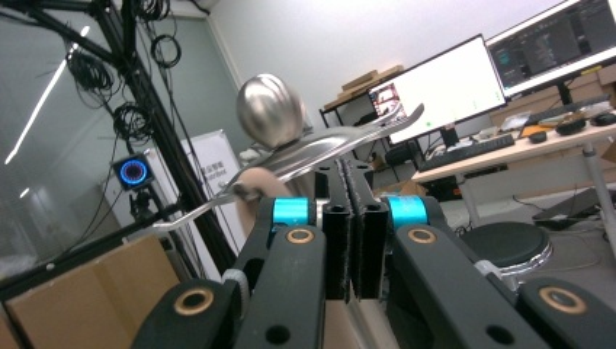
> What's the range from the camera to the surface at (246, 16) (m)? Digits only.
3.48
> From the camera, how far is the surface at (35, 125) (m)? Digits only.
2.43
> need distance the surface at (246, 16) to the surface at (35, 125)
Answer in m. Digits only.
2.23
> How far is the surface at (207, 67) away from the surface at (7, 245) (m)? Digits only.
2.39
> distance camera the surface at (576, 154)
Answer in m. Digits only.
1.51
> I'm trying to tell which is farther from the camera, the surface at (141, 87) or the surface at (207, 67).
surface at (207, 67)
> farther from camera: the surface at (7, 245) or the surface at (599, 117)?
surface at (7, 245)
